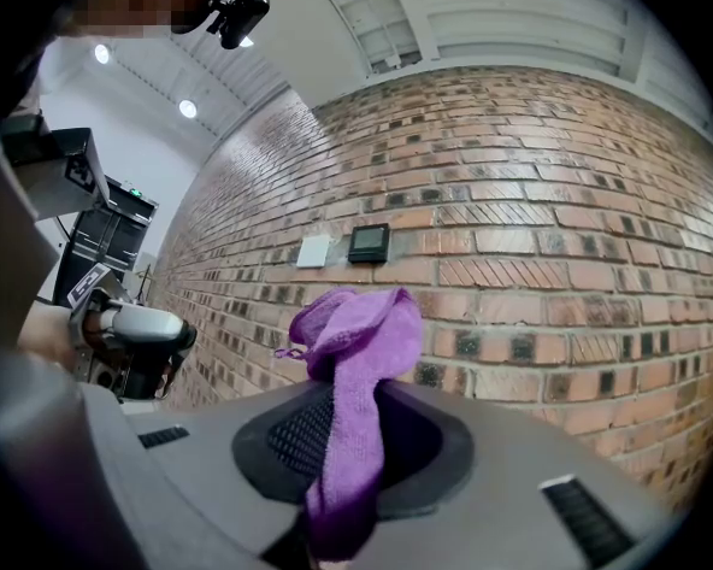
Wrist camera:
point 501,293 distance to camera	0.251 m.
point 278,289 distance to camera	0.496 m.
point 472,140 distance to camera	0.353 m.
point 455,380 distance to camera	0.246 m.
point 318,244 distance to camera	0.466 m.
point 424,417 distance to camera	0.059 m.
